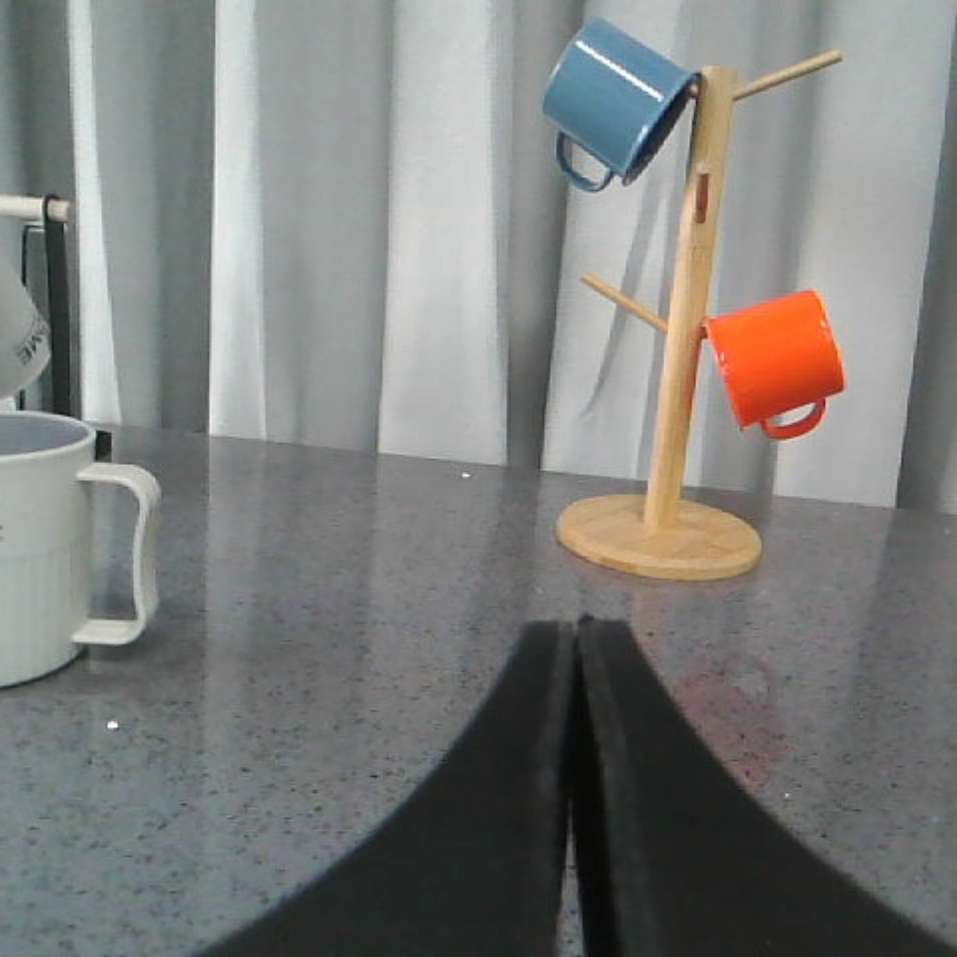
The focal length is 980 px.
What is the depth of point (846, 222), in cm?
71.1
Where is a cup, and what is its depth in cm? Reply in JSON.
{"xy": [16, 469], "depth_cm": 36.7}
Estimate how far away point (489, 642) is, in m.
0.475
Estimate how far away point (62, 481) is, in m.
0.384
